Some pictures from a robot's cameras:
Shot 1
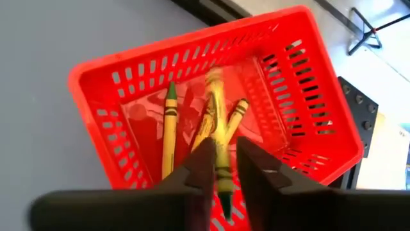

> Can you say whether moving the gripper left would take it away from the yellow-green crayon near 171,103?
no
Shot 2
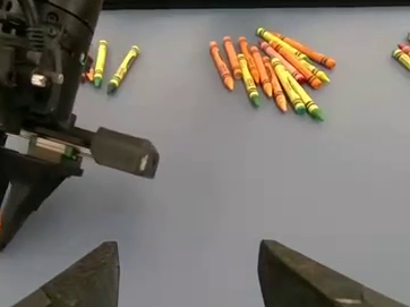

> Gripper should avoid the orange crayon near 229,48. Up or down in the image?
down
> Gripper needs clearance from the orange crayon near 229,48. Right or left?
left
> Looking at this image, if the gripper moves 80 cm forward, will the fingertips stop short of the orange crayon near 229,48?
no
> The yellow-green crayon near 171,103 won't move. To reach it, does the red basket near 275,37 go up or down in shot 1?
down
